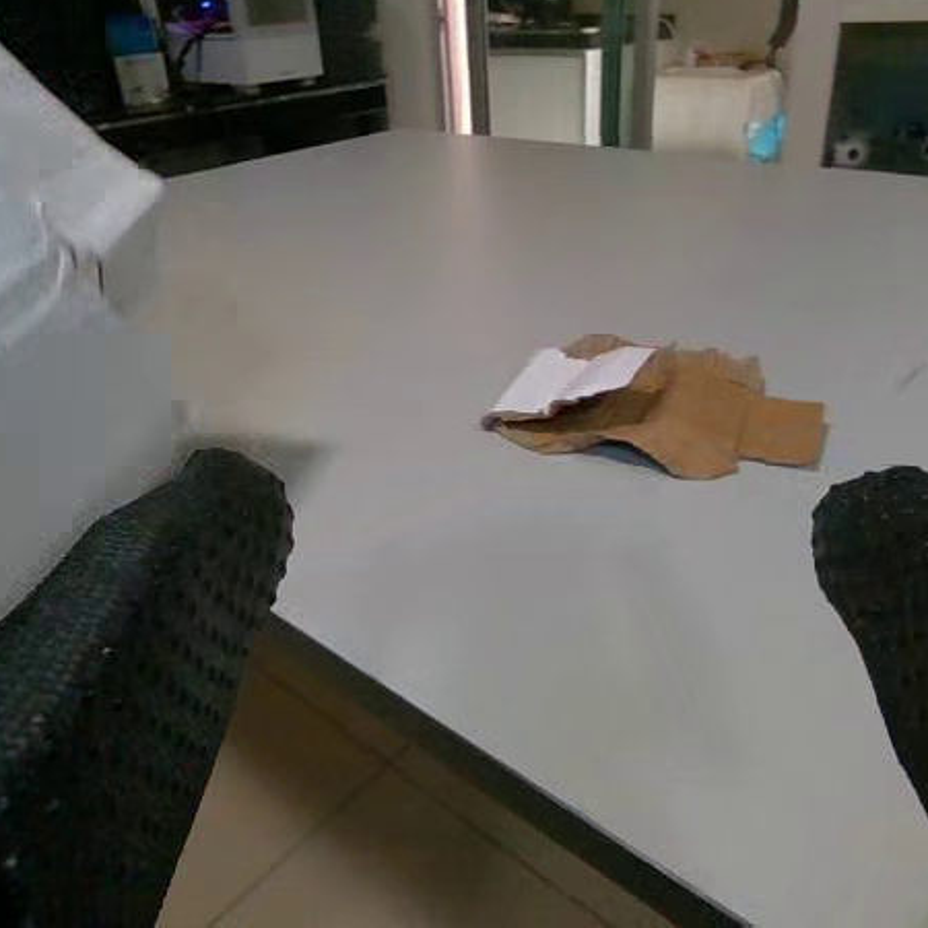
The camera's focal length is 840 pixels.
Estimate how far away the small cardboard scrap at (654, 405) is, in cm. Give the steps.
Actual size ≈ 13.0 cm
Edge pixels: (517, 381), (823, 435)
Size in pixels = √((823 - 517)² + (435 - 381)²) = 311 px
Distance = focal length · actual size / size in pixels = 840 · 13.0 / 311 = 35.1 cm
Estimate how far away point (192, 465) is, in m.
0.09
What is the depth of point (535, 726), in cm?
20.7
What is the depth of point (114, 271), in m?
0.24
